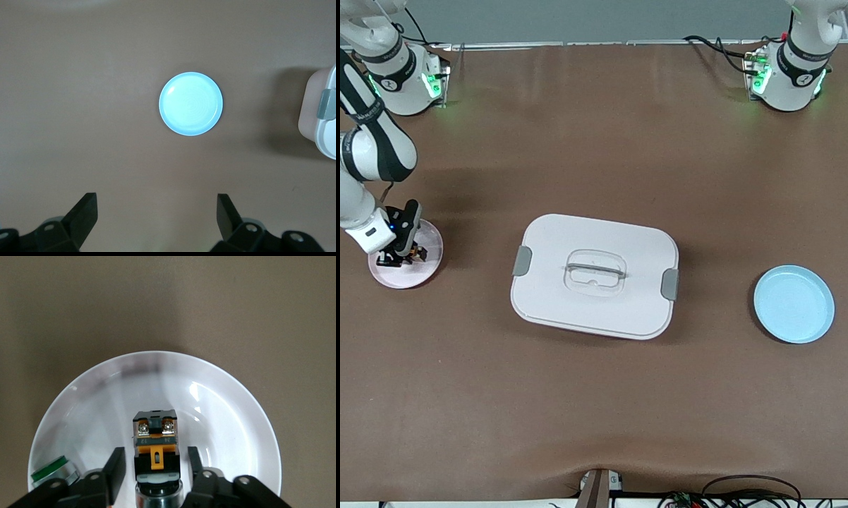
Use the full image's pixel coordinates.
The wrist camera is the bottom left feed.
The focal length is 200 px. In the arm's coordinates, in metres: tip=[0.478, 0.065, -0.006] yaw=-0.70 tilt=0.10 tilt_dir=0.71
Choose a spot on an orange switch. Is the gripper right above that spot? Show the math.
Orange switch: at (155, 447)
Where the gripper would land: (155, 456)
Error right in the picture ≈ 0.001 m
Error up in the picture ≈ 0.019 m
Picture right, in the arm's axes = (cos(yaw), sin(yaw)) = (cos(-0.70), sin(-0.70)) = (0.765, -0.644)
Picture up, in the arm's axes = (-sin(yaw), cos(yaw)) = (0.644, 0.765)
Move = error right × picture right + error up × picture up = 0.001 × (0.765, -0.644) + 0.019 × (0.644, 0.765) = (0.013, 0.014) m
Target = tip + move = (0.478, 0.065) + (0.013, 0.014) = (0.491, 0.079) m
Length of the move = √(0.013² + 0.014²) = 0.019 m
Lined up (within 0.02 m)? 0.019 < 0.02, so yes
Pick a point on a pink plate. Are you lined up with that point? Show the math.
Pink plate: at (237, 413)
Where the gripper would land: (155, 456)
Error right in the picture ≈ 0.063 m
Error up in the picture ≈ 0.035 m
Picture right, in the arm's axes = (cos(yaw), sin(yaw)) = (cos(-0.70), sin(-0.70)) = (0.765, -0.644)
Picture up, in the arm's axes = (-sin(yaw), cos(yaw)) = (0.644, 0.765)
Move = error right × picture right + error up × picture up = 0.063 × (0.765, -0.644) + 0.035 × (0.644, 0.765) = (0.071, -0.014) m
Target = tip + move = (0.478, 0.065) + (0.071, -0.014) = (0.549, 0.051) m
Length of the move = √(0.071² + (-0.014)²) = 0.072 m
Lined up (within 0.02 m)? 0.072 ≥ 0.02, so no
